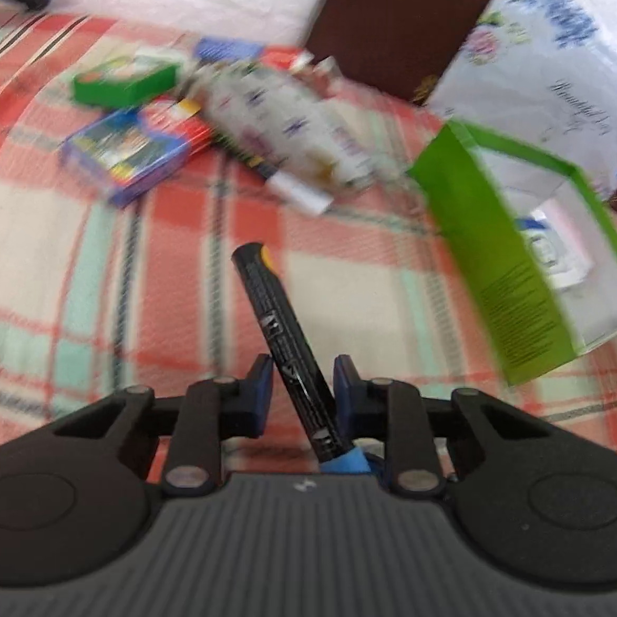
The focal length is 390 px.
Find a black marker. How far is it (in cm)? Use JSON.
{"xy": [278, 317], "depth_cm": 14.8}
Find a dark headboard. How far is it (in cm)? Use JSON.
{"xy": [396, 7], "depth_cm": 35.1}
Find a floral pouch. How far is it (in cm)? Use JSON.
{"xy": [290, 127], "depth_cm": 22.0}
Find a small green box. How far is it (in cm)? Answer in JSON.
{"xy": [122, 78], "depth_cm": 22.3}
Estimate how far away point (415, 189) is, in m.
0.329
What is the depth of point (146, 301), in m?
0.188
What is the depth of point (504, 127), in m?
0.483
